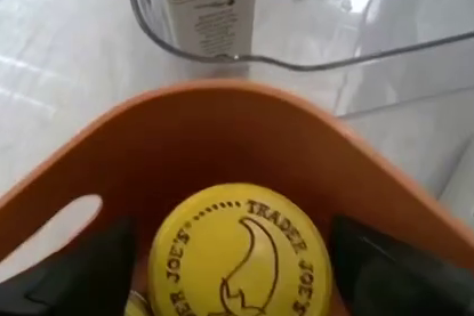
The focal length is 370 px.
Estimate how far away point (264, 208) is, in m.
0.10
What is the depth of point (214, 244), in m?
0.10
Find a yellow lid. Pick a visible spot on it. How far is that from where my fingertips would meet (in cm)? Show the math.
Where the fingertips would meet: pixel (235, 233), depth ~ 11.0 cm
Yellow lid: pixel (240, 264), depth ~ 9.6 cm
Ahead = object depth - fingertip depth = 9.6 - 11.0 = -1.4 cm
Right of the fingertips ~ 0.0 cm
Down from the fingertips ~ 0.6 cm
Total distance = sqrt(ahead**2 + right**2 + down**2) = sqrt((-1.4)**2 + 0.0**2 + 0.6**2) = 1.5 cm
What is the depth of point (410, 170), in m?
0.21
